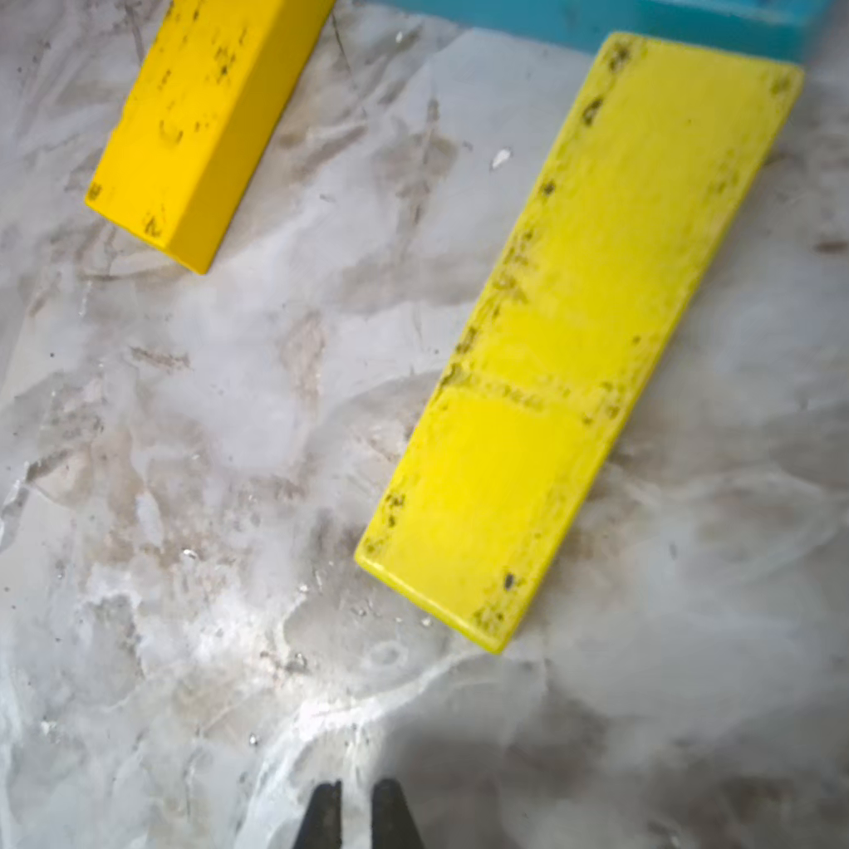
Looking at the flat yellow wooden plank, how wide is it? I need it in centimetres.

2.8 cm

